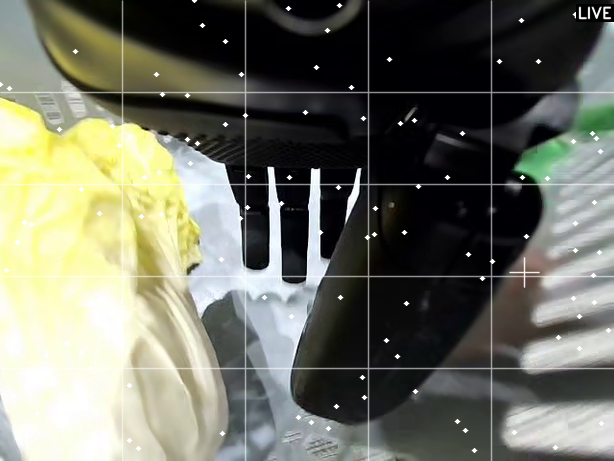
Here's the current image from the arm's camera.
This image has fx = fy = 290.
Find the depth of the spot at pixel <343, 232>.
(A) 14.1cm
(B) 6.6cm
(B) 6.6cm
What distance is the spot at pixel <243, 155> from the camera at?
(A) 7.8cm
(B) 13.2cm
(A) 7.8cm
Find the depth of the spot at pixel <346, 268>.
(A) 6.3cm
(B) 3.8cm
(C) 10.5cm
(A) 6.3cm
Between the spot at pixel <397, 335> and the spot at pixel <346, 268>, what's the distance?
1.9cm.
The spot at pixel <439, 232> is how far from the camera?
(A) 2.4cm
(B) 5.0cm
(B) 5.0cm
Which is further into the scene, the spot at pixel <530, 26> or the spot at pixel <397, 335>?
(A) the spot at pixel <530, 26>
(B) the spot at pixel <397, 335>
(B) the spot at pixel <397, 335>
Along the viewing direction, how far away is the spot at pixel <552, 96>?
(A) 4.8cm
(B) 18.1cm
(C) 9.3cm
(A) 4.8cm
